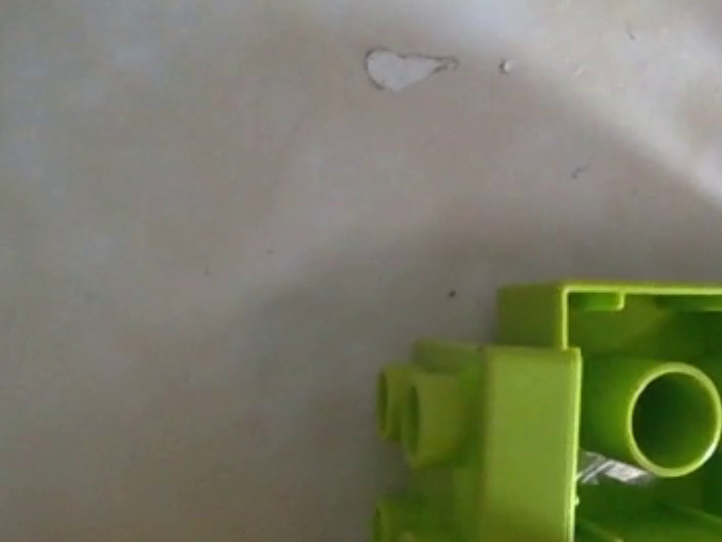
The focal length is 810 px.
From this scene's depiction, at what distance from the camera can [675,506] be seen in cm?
9.6

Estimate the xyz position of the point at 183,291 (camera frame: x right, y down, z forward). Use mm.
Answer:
(-21, 3, 99)

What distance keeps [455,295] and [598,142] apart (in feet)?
0.098

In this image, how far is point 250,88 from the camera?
0.102 metres

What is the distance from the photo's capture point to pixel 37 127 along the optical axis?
0.318ft

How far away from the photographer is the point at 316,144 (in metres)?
0.103

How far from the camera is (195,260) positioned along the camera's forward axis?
0.326 ft

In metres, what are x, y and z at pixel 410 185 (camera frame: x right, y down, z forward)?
(0.007, -0.011, 0.105)

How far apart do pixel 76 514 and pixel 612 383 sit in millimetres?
64

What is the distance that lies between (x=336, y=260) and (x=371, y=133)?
17 millimetres

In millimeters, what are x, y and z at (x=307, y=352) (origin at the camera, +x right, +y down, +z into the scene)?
(-6, 10, 101)

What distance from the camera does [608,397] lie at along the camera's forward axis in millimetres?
88

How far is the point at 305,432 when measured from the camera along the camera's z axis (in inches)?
3.96

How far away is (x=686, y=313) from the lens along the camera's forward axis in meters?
0.099

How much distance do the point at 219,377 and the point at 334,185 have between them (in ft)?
0.090

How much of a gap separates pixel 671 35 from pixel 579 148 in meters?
0.022

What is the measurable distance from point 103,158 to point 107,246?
1.0 centimetres

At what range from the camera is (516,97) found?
0.355 ft
